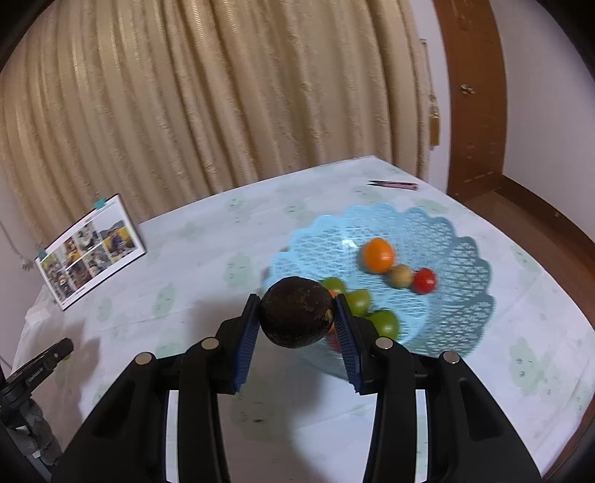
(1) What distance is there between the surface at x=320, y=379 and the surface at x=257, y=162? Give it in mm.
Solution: 799 millimetres
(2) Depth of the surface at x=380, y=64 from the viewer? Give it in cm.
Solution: 69.1 centimetres
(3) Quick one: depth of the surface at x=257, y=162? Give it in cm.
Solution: 82.6 centimetres
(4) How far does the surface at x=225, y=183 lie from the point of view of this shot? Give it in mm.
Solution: 816 millimetres
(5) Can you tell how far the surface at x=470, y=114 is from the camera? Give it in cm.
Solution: 106.1 centimetres
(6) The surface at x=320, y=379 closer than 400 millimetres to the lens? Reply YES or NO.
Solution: YES
